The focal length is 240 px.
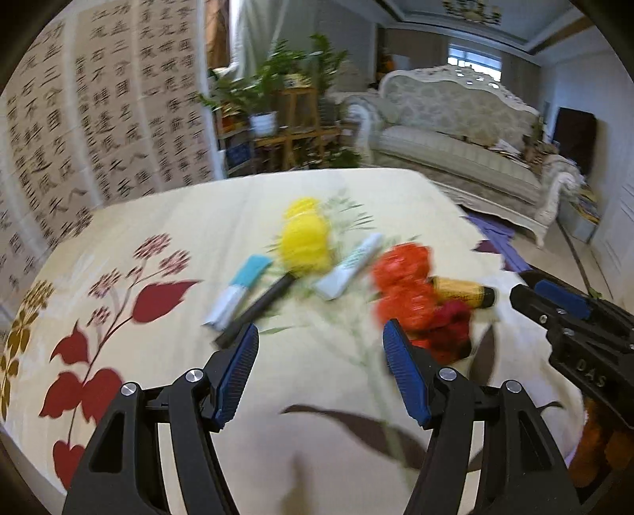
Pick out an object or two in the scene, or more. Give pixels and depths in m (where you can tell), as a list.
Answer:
- yellow mesh ball (305,241)
- cream flowered tablecloth (166,222): 0.316 m
- teal-capped tube (237,290): 0.205 m
- black cap (489,298): 0.185 m
- white tube (350,271): 0.225 m
- dark red wad (449,330): 0.132 m

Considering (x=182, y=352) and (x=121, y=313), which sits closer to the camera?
(x=182, y=352)

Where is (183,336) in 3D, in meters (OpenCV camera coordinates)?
(-0.117, 0.060, 0.178)

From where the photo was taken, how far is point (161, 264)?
246mm

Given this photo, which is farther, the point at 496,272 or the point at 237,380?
the point at 496,272

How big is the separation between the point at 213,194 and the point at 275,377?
33.1 centimetres

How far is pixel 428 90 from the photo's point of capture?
1.60m

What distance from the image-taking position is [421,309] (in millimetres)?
163

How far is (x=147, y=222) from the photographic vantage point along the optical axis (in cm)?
32.1

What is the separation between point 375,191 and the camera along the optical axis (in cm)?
36.9

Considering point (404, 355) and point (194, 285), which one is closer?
point (404, 355)

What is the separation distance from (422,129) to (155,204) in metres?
1.87

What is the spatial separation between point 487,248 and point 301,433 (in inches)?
11.67

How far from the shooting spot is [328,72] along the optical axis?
3.707 ft

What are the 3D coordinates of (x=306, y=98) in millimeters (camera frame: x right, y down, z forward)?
(-80, -960, 1150)

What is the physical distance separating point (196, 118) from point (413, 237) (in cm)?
111.0

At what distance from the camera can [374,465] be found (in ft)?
0.36

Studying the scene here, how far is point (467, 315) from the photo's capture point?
0.455 feet
